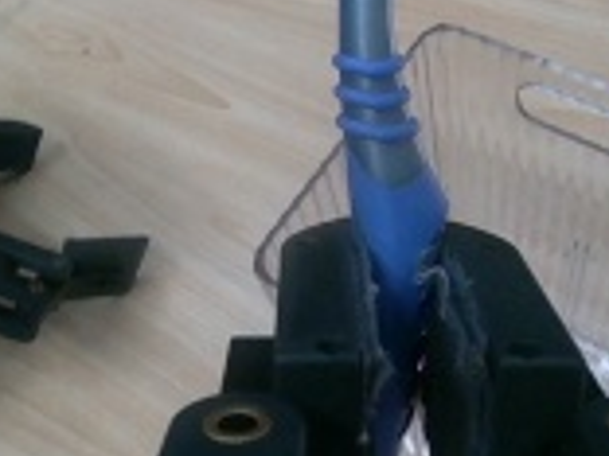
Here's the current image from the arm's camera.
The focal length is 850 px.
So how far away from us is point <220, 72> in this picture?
Approx. 0.415 metres.
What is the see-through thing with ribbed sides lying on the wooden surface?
It looks like a clear plastic container or basket.
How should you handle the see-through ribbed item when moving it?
Grip it gently by its rim or handle opening so the thin plastic doesn't crack.
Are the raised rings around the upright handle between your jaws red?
No, they're blue.
